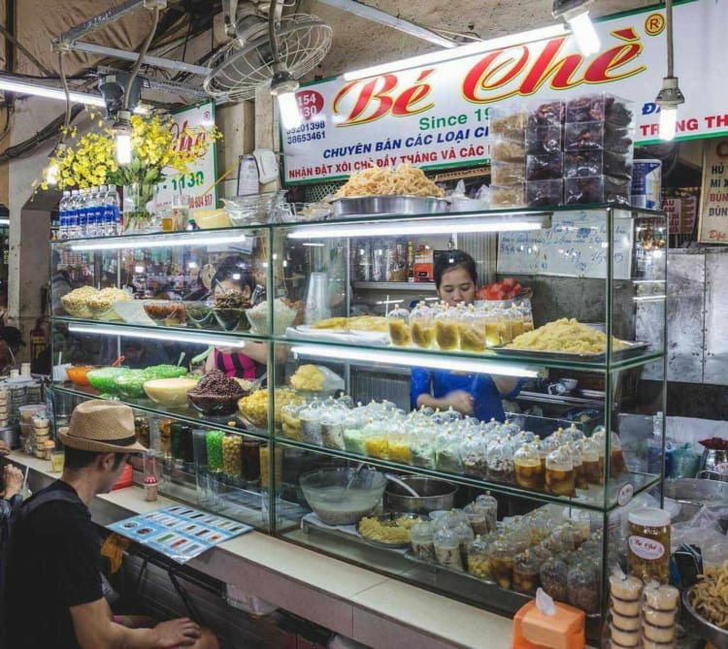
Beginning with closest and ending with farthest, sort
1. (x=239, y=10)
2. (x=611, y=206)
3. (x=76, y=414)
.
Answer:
(x=611, y=206) < (x=76, y=414) < (x=239, y=10)

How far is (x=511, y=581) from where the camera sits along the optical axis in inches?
91.9

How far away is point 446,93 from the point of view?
496 cm

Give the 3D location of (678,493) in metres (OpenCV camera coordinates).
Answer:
(1.55, 0.83, 3.39)

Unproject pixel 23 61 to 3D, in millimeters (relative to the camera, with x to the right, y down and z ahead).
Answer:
(-3147, -2433, 6359)

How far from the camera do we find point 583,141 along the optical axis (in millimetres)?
2225

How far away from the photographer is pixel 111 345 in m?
4.58

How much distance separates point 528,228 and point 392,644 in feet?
4.97

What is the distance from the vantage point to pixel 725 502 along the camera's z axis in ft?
10.6

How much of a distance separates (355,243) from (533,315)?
3.54 feet

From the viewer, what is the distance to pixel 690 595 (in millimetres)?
2061

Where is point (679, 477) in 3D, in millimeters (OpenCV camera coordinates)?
(1792, 870, 3900)

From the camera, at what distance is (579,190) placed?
2.23 metres

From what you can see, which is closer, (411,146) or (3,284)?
(411,146)

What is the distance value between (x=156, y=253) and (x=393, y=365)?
6.01 ft

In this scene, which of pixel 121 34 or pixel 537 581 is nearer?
pixel 537 581

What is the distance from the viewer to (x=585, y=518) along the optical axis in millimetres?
2518

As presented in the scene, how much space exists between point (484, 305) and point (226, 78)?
5.88 ft

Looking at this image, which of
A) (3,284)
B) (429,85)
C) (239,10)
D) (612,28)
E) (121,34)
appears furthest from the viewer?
(3,284)

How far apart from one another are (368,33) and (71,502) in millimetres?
4576

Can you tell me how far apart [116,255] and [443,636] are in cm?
323

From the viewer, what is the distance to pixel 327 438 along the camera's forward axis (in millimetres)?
2908

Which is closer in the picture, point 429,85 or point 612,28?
point 612,28
